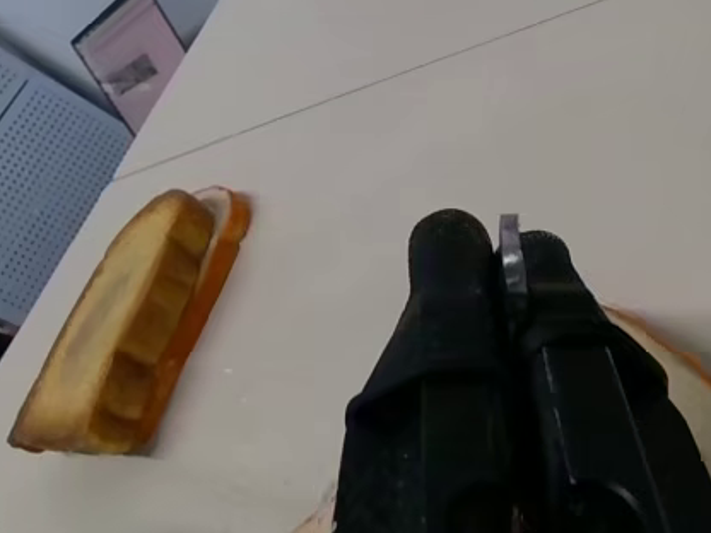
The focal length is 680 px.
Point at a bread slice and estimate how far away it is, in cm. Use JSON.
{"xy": [103, 390], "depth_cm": 28.0}
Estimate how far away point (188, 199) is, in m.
0.34
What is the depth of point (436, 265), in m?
0.08
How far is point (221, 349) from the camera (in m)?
0.30
